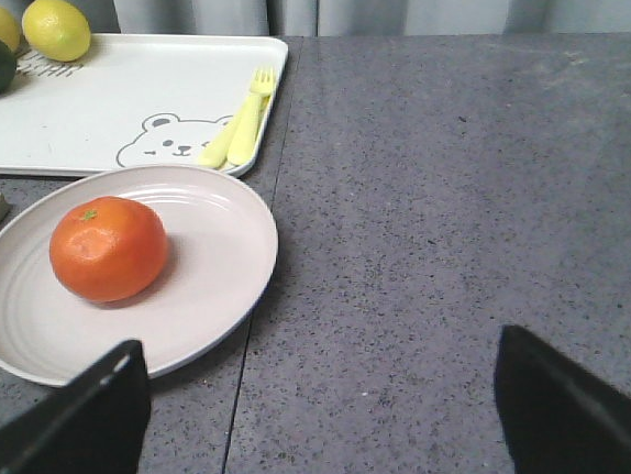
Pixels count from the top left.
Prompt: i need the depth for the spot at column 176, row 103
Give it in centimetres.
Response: Approx. 55.3cm.

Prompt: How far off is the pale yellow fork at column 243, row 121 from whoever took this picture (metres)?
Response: Approx. 0.507m.

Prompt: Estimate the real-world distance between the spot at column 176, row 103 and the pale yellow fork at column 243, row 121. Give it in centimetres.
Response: Approx. 9.2cm.

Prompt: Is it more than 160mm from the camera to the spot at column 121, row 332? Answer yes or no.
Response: Yes.

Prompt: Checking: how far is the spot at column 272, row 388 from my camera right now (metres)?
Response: Approx. 0.316m.

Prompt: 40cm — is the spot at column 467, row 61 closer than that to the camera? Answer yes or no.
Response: No.

